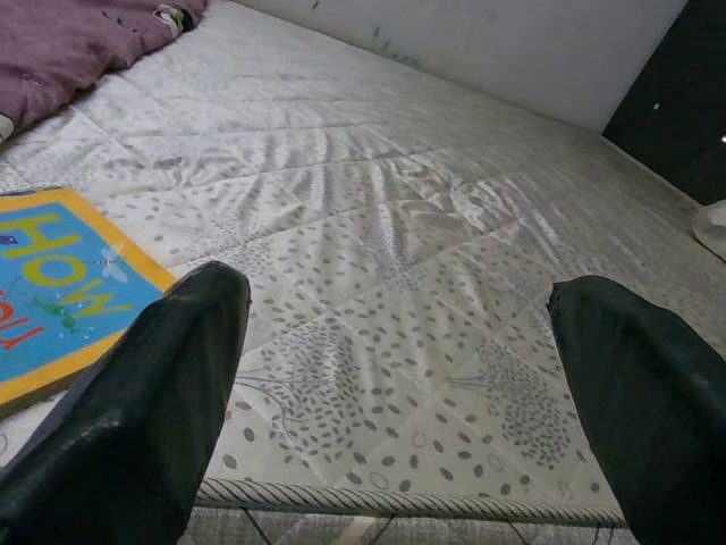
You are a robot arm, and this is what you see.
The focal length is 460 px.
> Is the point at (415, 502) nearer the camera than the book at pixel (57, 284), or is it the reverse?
The point at (415, 502)
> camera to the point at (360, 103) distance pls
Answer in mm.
842mm
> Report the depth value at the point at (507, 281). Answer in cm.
47.8cm
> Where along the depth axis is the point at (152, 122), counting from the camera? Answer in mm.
504mm
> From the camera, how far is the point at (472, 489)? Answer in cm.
25.8cm
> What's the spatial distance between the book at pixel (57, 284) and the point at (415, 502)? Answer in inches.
9.6in
